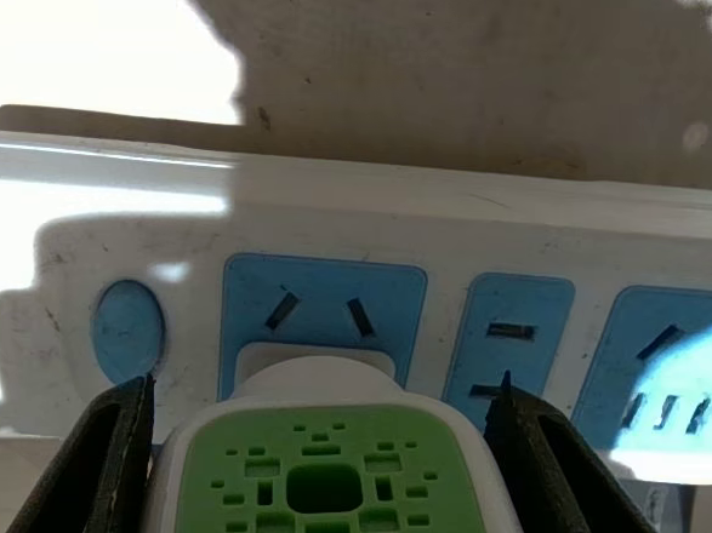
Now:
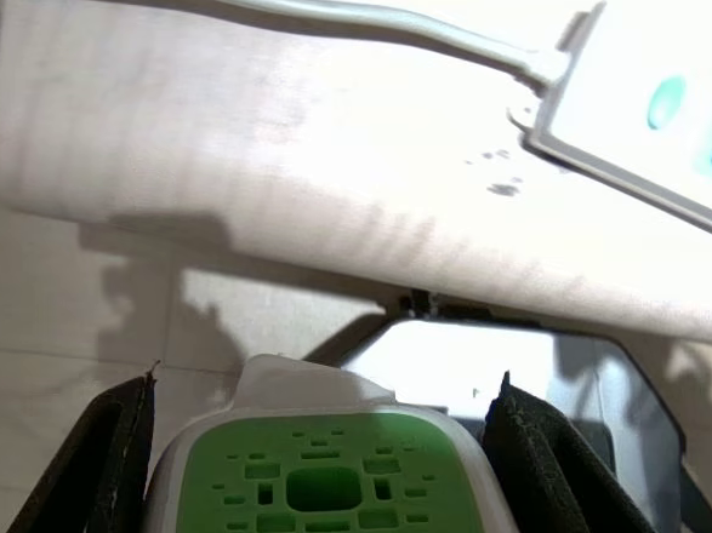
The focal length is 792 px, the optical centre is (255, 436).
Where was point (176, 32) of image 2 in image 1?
out of view
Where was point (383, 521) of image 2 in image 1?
on the gripper
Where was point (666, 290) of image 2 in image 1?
hidden
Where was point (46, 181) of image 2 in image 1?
out of view
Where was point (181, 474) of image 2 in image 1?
on the gripper
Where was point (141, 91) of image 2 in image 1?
out of view
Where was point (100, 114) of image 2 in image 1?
out of view
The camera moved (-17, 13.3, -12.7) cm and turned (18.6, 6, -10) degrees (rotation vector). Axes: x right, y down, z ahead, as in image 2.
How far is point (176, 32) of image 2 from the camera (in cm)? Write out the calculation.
Same point in image 1: out of view, so can't triangulate
Depth by eye ≈ 30.8 cm
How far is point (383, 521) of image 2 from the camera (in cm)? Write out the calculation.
Same point in image 1: it moves with the camera, so can't triangulate
Depth by eye ≈ 8.3 cm
